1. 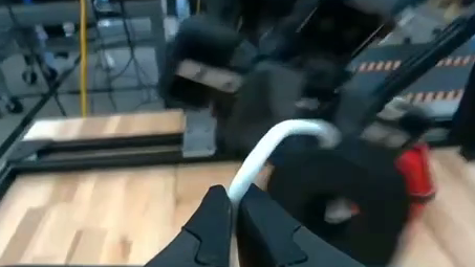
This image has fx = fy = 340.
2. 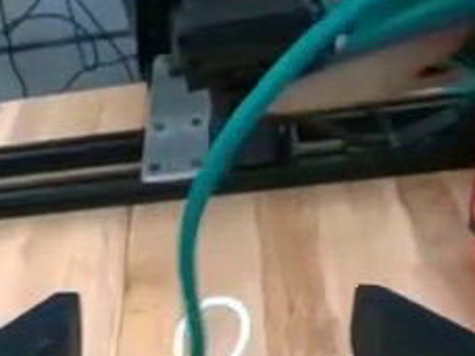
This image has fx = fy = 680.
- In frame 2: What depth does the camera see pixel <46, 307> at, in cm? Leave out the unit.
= 9.0
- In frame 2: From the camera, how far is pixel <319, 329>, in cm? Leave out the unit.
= 39.4
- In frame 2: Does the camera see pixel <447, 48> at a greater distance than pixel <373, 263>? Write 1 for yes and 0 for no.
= 0
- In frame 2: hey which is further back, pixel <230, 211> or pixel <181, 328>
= pixel <230, 211>
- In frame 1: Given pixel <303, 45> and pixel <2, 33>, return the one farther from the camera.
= pixel <2, 33>
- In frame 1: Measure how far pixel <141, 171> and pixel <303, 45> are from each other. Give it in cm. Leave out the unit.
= 37.7
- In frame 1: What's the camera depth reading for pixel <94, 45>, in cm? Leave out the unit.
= 200.3
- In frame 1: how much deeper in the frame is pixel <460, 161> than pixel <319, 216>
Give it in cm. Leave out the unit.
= 37.3
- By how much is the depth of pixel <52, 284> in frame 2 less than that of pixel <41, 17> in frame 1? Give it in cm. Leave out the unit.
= 145.1
